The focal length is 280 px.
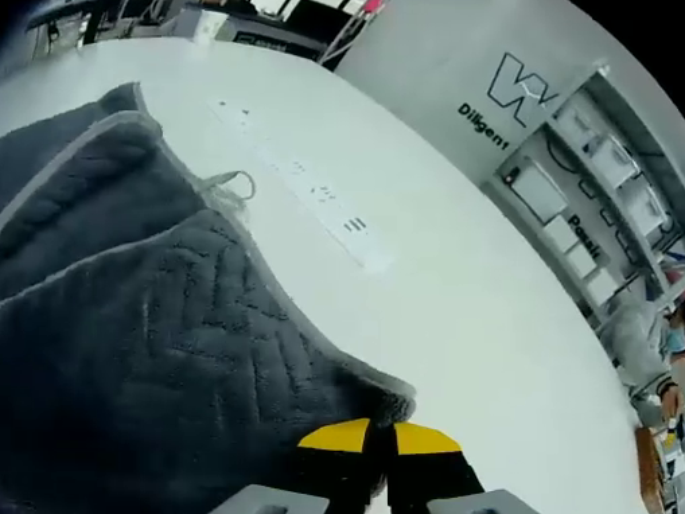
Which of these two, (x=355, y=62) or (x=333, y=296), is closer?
(x=333, y=296)

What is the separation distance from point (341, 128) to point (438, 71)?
2220mm

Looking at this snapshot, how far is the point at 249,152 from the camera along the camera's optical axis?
238 millimetres

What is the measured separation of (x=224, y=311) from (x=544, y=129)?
2471 millimetres

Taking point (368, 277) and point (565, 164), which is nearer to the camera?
point (368, 277)

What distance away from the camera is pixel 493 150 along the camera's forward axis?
1.986 metres

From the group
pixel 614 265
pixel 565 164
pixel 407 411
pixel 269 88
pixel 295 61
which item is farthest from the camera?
pixel 565 164

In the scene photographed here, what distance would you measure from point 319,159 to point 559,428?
398mm

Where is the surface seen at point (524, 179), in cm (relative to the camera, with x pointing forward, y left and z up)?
(161.9, -121.3, 57.1)

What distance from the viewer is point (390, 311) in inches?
7.56

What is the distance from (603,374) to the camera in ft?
1.381

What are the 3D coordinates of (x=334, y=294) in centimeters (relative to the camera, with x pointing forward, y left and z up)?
(17.7, 0.5, -2.3)

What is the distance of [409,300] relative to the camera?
0.692ft

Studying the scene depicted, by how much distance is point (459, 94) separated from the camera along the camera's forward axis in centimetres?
196.2

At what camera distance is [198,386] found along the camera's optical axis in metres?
0.089

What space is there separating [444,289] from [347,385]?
16.4 centimetres

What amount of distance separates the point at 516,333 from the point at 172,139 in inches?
15.66

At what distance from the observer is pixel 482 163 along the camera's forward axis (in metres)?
2.072

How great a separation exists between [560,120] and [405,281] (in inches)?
76.02

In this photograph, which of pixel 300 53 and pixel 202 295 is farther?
pixel 300 53

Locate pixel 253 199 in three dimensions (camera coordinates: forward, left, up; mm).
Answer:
(197, 64, 42)

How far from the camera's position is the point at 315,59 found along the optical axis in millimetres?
2158

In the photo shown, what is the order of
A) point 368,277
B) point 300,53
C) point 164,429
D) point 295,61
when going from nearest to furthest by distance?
1. point 164,429
2. point 368,277
3. point 295,61
4. point 300,53
